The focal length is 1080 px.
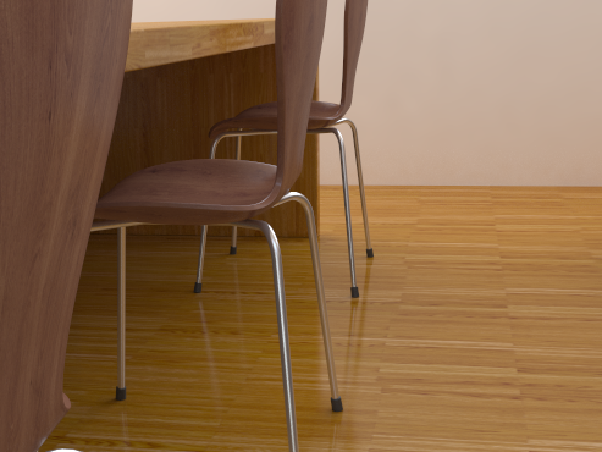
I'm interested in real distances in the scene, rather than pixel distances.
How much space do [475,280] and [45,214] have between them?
213 centimetres

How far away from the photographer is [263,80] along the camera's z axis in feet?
9.85

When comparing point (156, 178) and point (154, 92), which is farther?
point (154, 92)

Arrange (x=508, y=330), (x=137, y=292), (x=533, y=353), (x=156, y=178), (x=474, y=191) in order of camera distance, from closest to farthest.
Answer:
(x=156, y=178) < (x=533, y=353) < (x=508, y=330) < (x=137, y=292) < (x=474, y=191)

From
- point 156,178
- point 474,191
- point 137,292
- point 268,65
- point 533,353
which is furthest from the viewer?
point 474,191

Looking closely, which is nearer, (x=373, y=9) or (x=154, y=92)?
(x=154, y=92)

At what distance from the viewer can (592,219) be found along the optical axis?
3.28 metres

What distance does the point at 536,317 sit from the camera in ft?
7.40

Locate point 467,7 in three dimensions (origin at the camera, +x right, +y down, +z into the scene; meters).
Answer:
(0.56, -0.75, 3.82)

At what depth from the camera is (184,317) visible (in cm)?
227

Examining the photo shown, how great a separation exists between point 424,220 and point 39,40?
2.88 meters

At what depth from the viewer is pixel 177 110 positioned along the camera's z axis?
305 centimetres

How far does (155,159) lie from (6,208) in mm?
2655

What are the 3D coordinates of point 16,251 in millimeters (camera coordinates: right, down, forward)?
(-128, 11, 479)

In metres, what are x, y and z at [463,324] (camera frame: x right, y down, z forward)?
(0.32, 0.20, 2.21)

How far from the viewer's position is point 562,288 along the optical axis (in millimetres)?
2480

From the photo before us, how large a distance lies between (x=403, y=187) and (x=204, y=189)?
2388 millimetres

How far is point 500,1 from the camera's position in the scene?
150 inches

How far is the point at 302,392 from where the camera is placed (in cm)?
181

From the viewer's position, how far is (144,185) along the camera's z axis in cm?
161

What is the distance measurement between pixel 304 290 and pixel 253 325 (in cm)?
31

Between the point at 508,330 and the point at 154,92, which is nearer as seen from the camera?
the point at 508,330

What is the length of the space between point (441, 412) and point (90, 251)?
1464 millimetres
